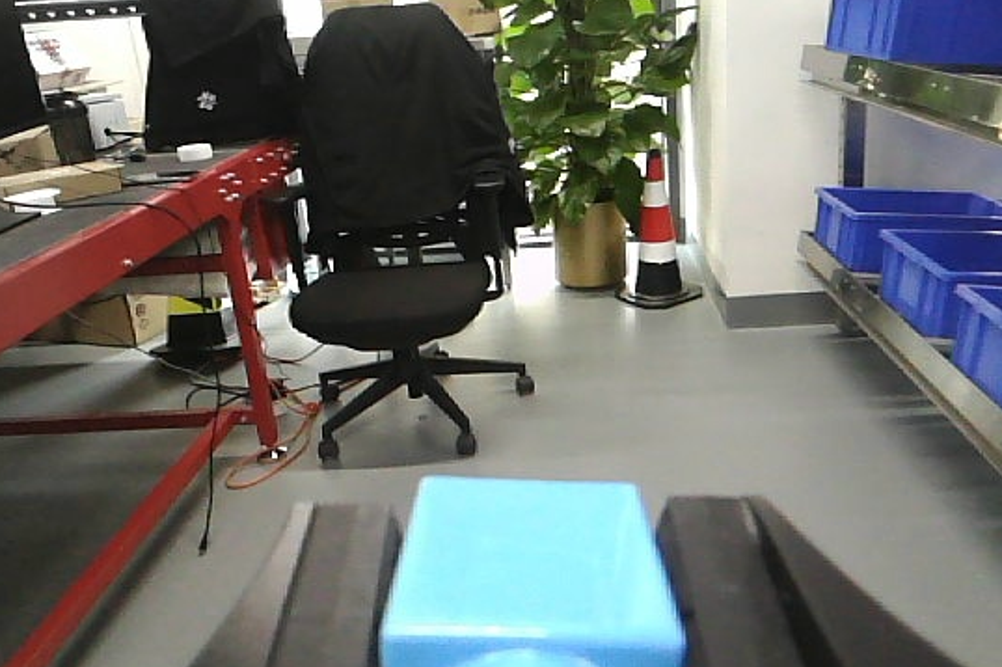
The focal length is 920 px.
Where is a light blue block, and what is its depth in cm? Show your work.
Position in the image: (531, 634)
Edges: (380, 635), (682, 635)
Size in pixels = 682 - 380 = 302 px
Real size: about 2.7 cm
Depth = focal length * real size / size in pixels = 920 * 2.7 / 302 = 8.2 cm
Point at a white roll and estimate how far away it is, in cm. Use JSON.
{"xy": [187, 151], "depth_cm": 232.2}
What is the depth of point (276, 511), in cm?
215.3
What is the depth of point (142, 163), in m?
2.316
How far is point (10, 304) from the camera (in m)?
1.394
